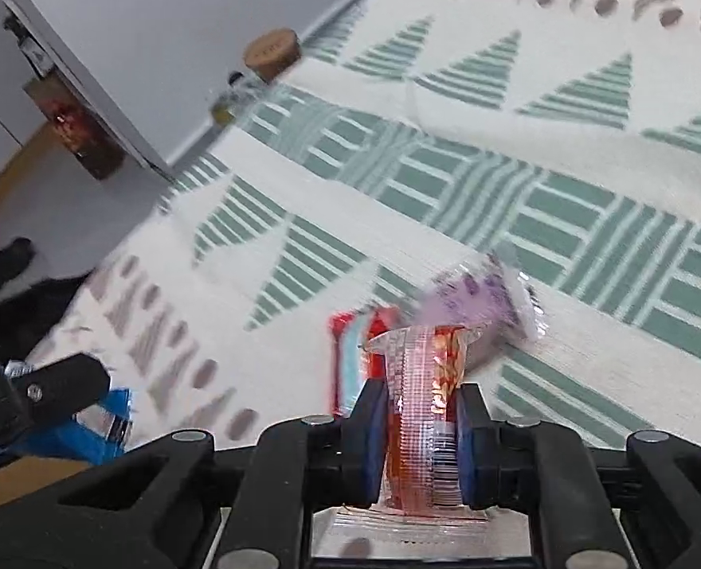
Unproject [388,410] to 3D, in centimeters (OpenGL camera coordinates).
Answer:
(0.8, -2.8, -13.0)

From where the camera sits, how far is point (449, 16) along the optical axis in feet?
1.270

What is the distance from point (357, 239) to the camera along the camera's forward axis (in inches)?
12.18

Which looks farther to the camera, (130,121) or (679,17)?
(130,121)

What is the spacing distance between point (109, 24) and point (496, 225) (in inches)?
46.09

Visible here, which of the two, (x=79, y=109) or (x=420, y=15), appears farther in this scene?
(x=79, y=109)

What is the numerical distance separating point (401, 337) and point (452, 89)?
0.234 metres

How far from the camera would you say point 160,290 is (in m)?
0.370

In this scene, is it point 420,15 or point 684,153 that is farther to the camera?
point 420,15

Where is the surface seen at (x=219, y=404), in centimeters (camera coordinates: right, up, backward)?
(-6.6, -6.0, -28.7)

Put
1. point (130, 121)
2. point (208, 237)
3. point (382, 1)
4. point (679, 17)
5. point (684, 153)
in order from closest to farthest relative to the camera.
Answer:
1. point (684, 153)
2. point (679, 17)
3. point (208, 237)
4. point (382, 1)
5. point (130, 121)

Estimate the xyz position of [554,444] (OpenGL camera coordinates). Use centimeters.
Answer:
(3.2, -2.6, -8.9)

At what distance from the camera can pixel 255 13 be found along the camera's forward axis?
1311 millimetres

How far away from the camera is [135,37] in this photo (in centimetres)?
117.3

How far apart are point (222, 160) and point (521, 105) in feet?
0.733

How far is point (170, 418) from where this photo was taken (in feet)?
0.991

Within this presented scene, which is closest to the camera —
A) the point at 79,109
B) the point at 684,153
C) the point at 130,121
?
the point at 684,153

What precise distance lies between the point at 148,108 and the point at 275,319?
1.126 metres

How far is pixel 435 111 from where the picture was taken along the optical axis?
13.11 inches

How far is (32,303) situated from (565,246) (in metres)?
1.010

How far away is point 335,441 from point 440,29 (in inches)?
13.87

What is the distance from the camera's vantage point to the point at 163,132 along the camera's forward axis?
131.5 cm

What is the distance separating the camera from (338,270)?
0.997 ft
